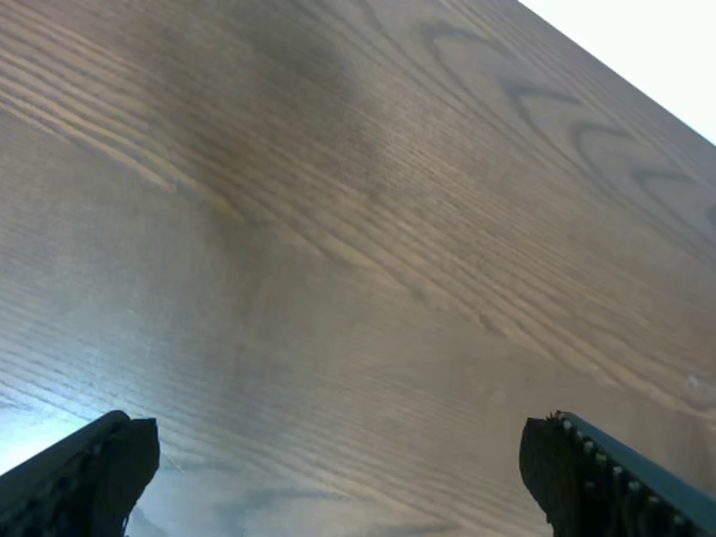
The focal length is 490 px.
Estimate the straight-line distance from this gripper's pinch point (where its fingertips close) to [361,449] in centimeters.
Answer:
34.5

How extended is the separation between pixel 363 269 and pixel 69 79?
273 mm

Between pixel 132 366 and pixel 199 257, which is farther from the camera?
pixel 199 257

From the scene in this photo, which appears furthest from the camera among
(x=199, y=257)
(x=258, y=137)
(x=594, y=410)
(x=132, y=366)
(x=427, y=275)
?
(x=594, y=410)

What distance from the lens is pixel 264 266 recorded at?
15.64 inches

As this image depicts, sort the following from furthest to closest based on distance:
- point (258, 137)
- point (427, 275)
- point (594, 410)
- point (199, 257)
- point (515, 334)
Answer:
point (594, 410) > point (515, 334) > point (427, 275) > point (258, 137) > point (199, 257)

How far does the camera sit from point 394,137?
0.46 meters

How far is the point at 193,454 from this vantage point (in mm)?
364

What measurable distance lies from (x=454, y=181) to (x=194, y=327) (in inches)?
10.91

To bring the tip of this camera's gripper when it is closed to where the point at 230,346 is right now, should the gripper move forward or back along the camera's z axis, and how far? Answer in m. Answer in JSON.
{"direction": "forward", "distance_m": 0.286}

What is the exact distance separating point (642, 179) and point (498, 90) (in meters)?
0.22

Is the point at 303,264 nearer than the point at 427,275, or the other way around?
the point at 303,264

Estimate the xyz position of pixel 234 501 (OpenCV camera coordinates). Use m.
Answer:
(-0.096, 0.182, 0.373)

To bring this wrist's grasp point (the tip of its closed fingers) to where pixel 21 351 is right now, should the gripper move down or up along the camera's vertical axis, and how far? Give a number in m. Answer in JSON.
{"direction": "down", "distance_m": 0.024}

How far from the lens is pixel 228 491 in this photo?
0.37m

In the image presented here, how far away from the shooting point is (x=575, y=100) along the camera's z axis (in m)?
0.55

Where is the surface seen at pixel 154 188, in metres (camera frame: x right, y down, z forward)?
(-0.157, -0.062, 0.368)

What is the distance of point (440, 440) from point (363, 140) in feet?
0.93

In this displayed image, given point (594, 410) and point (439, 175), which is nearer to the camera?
point (439, 175)

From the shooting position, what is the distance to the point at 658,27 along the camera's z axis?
20.11 inches

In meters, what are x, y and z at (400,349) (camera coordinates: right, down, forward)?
(0.038, 0.073, 0.440)

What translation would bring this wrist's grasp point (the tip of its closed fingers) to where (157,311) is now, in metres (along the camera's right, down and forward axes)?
(-0.148, -0.002, 0.267)

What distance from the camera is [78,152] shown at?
34.9 cm

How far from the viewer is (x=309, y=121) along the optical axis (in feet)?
1.39

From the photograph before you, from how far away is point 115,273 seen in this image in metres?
0.35

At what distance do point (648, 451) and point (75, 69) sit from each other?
67.3 centimetres

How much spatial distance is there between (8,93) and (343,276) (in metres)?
0.28
